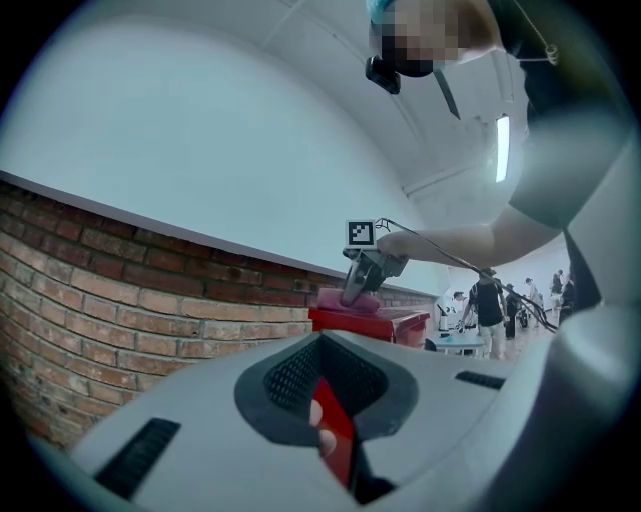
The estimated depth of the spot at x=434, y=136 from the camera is 1405 millimetres.
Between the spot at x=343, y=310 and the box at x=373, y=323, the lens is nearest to the box at x=373, y=323.
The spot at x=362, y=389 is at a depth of 67 millimetres.
